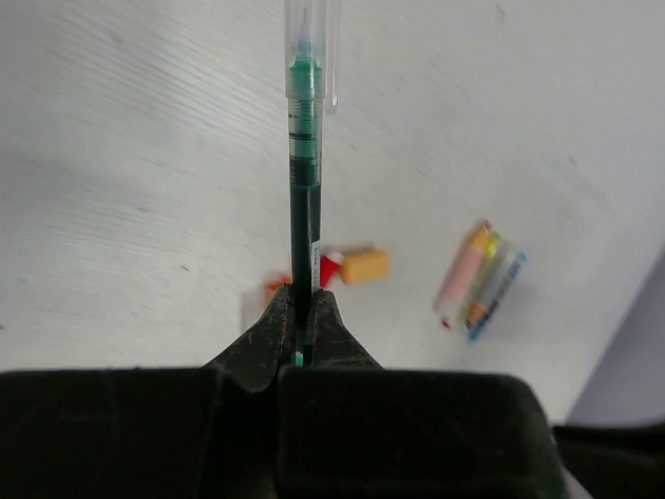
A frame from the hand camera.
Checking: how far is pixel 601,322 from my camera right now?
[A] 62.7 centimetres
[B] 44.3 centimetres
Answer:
A
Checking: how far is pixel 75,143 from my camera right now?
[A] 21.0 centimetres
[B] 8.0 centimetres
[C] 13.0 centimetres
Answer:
A
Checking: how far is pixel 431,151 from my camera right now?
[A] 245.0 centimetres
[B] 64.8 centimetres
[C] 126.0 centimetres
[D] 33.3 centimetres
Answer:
D
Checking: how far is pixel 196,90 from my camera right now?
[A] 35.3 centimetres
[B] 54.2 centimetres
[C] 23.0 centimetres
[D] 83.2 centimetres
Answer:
C
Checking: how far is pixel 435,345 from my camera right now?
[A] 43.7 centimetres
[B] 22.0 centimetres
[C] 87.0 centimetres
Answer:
A
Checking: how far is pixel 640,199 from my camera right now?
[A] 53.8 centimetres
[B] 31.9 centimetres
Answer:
A
